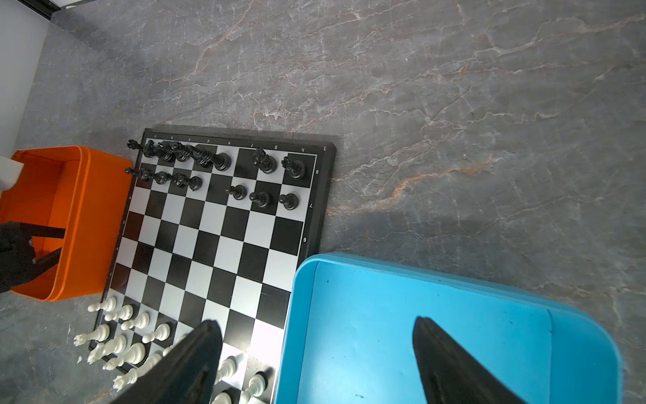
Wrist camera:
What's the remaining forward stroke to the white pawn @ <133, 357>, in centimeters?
It's 9.2 centimeters.
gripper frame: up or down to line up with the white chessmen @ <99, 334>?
You'd move down.
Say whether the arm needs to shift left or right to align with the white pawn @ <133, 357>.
The answer is left.
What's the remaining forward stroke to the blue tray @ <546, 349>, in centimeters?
That'd be 3.6 centimeters.
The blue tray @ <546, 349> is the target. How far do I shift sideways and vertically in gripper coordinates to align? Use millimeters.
Shift 167 millimeters right and 75 millimeters down.
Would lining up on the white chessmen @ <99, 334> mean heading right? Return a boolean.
False
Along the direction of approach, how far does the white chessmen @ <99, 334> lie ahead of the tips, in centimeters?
11.9 centimeters in the pointing direction.
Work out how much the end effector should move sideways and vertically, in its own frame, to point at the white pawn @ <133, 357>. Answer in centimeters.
It's 20.1 centimeters left and 17.1 centimeters down.
